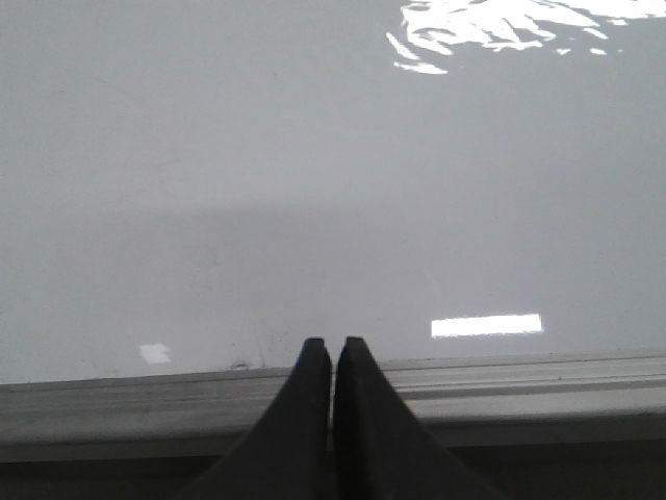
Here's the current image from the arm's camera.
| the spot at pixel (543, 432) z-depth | 16 cm |
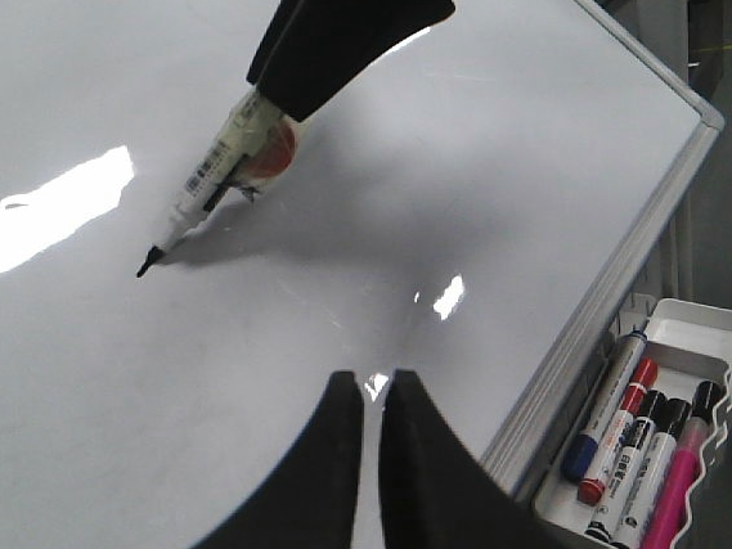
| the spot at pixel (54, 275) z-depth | 23 cm |
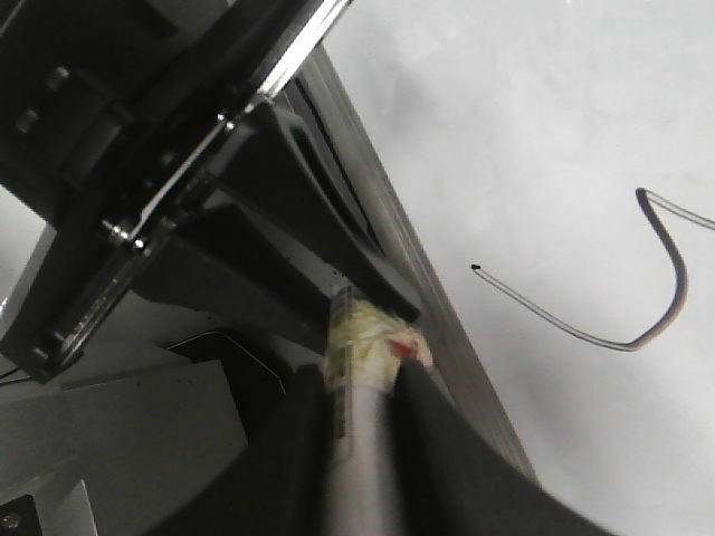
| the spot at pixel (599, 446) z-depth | 21 cm |
